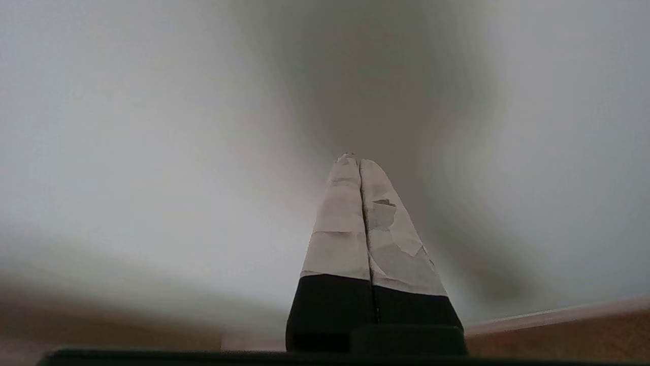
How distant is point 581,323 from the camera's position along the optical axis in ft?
2.206

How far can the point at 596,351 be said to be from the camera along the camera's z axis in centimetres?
64.5

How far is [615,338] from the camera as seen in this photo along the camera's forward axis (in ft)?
2.102

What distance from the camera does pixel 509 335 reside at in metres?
0.719

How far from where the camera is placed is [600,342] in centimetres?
64.7

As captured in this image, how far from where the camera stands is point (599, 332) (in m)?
0.654

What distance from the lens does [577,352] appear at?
0.656 meters

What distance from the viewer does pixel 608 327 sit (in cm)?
65.2

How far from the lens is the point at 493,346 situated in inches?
28.42
